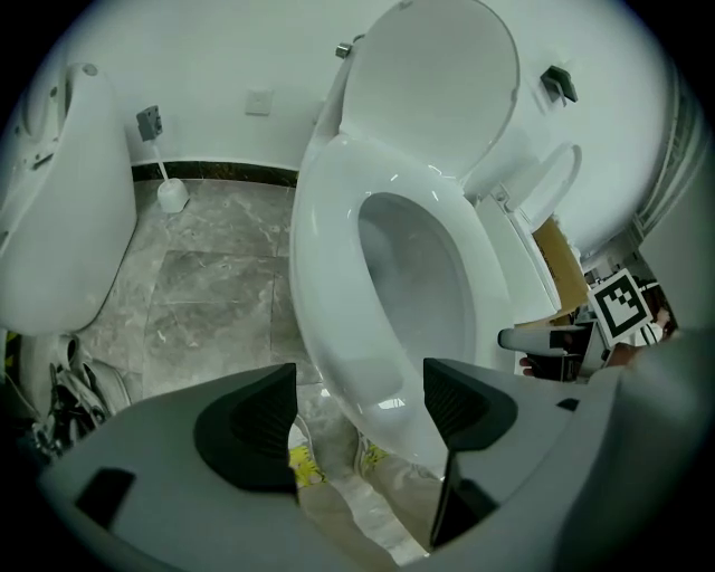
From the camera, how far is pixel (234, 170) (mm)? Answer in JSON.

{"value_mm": 539}

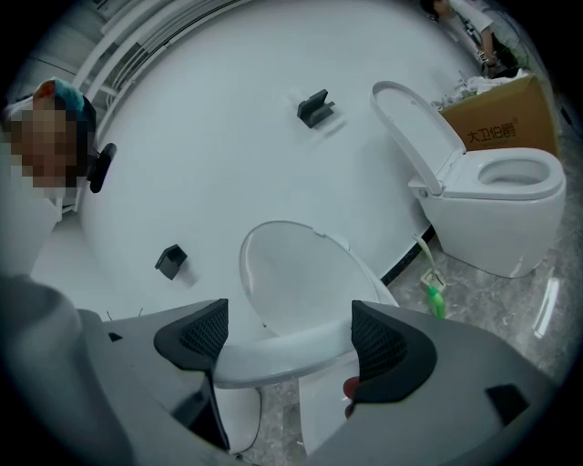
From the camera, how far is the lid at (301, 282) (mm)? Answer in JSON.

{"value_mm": 372}

